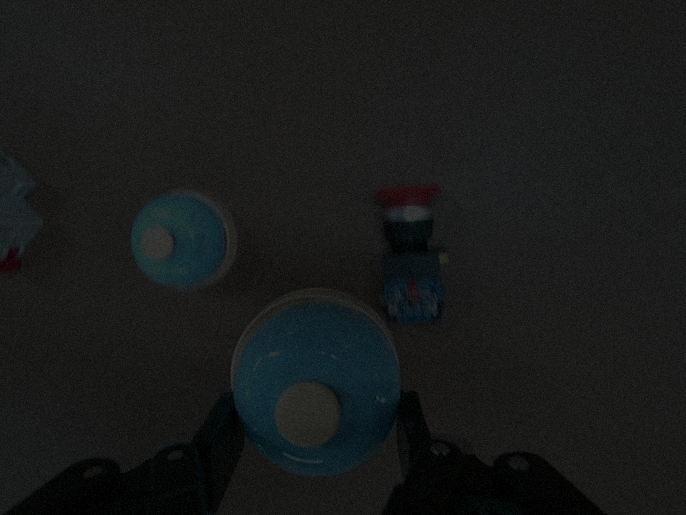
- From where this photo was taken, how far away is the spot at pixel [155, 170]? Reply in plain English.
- 27.7 cm.
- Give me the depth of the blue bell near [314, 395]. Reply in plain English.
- It's roughly 12.0 cm from the lens.
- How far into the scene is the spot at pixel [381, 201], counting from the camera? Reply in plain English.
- Its depth is about 25.7 cm.
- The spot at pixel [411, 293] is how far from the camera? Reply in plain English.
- About 23.1 cm.
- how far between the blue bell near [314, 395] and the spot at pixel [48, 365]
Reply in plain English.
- About 28.1 cm apart.
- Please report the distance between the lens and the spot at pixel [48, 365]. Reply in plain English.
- Depth: 30.3 cm.
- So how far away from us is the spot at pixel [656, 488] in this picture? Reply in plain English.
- I'd estimate 25.0 cm.
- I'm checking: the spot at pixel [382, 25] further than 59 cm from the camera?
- No
